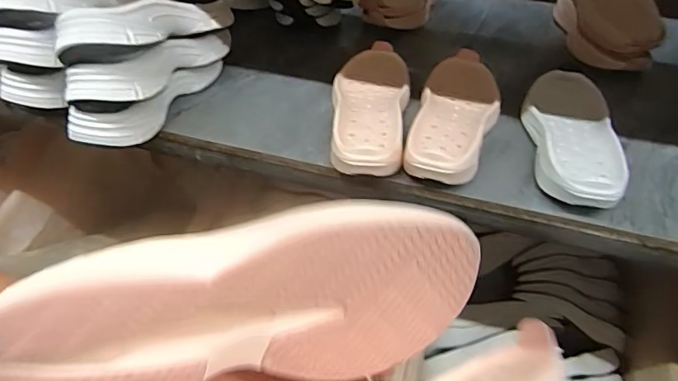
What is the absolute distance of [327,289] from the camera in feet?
0.852

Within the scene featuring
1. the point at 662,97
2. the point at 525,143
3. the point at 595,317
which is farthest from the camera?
the point at 595,317

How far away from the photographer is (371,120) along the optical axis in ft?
2.022

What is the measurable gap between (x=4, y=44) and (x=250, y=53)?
0.436 metres

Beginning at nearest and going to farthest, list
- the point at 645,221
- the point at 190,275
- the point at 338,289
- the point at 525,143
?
the point at 190,275
the point at 338,289
the point at 645,221
the point at 525,143

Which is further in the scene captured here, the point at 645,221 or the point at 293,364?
the point at 645,221

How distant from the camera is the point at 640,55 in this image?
736 mm

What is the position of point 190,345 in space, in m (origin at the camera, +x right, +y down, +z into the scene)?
(-0.078, 0.082, 0.256)

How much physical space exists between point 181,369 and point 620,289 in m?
1.079

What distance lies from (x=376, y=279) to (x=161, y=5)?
48.6 cm

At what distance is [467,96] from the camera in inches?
27.33

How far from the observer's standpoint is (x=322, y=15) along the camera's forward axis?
821mm

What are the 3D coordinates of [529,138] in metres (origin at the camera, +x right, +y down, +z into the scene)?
(0.248, -0.067, 0.631)

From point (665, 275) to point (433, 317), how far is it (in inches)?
39.94

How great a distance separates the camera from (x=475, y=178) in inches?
22.88

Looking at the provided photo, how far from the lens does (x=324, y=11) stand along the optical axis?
81.8 cm

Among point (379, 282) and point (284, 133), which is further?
point (284, 133)

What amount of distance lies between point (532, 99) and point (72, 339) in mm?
615

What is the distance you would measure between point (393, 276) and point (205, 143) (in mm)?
427

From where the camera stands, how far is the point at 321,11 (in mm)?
818

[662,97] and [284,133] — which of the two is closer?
[284,133]

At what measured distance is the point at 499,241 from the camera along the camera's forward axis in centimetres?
105.8

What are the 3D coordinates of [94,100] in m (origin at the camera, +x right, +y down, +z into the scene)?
(-0.273, -0.101, 0.540)
